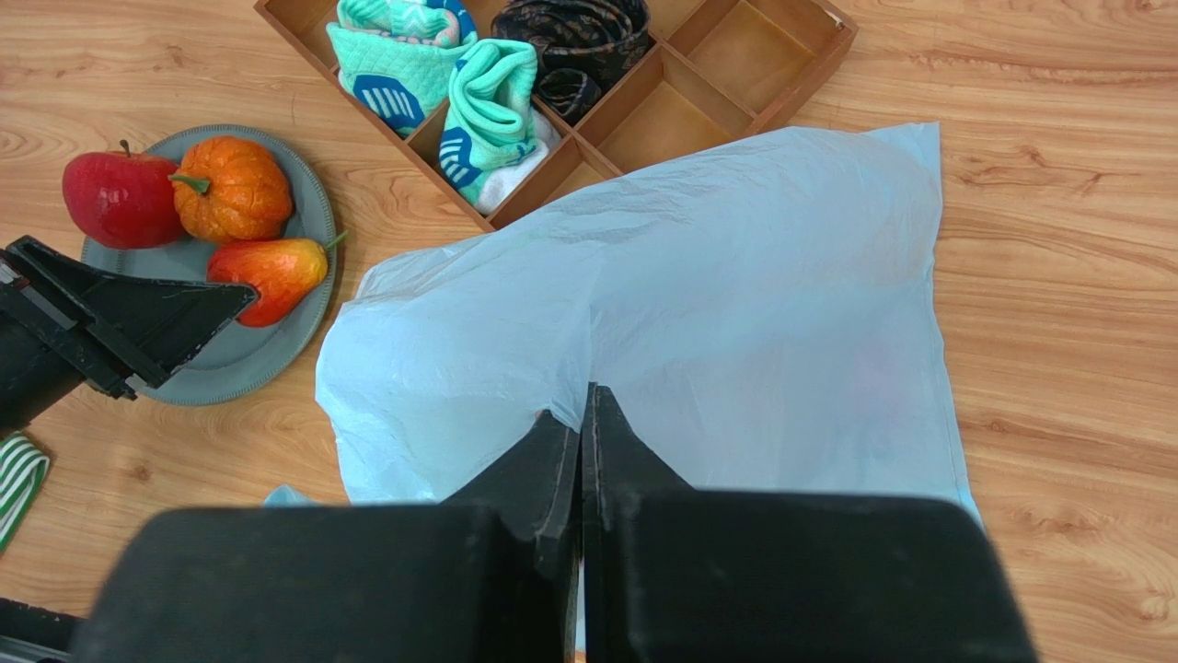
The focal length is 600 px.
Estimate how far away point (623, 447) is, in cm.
10.1
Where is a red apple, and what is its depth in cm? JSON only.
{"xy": [116, 185], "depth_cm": 40.9}
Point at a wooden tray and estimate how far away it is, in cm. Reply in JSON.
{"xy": [746, 53], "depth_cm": 42.7}
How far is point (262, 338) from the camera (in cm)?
44.8
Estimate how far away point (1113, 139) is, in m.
0.387
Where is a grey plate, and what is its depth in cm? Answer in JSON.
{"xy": [247, 355], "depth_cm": 44.8}
